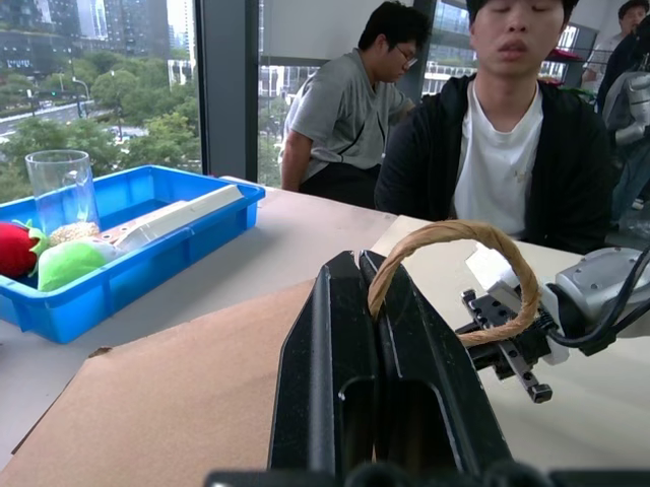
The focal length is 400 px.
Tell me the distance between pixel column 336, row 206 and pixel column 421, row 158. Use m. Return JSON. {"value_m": 0.205}
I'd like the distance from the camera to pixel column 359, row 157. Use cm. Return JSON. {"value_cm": 112.6}
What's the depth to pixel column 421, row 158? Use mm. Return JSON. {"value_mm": 832}
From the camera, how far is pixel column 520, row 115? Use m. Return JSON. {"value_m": 0.816}
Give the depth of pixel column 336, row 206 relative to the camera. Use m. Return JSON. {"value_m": 0.819}
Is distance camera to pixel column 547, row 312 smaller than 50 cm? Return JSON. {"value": true}
